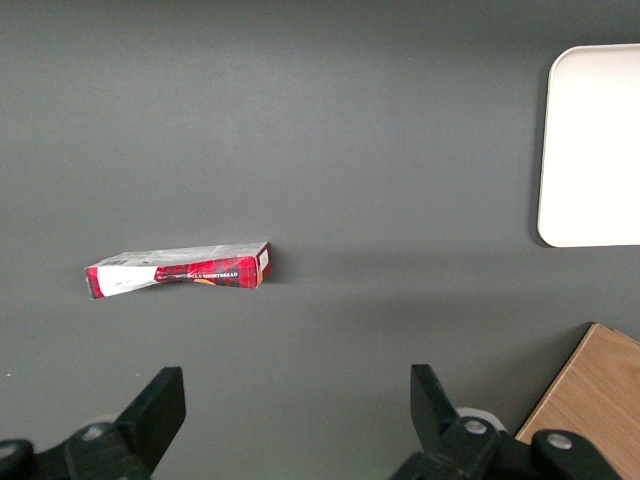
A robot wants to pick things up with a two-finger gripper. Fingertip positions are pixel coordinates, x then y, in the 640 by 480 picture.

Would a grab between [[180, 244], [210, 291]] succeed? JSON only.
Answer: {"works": true}

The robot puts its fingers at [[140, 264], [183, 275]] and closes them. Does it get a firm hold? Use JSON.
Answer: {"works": false, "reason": "too_narrow"}

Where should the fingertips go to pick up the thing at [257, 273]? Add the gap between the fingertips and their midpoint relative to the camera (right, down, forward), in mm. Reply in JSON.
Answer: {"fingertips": [[164, 244], [176, 291]], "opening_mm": 62, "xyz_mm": [-194, 29, 492]}

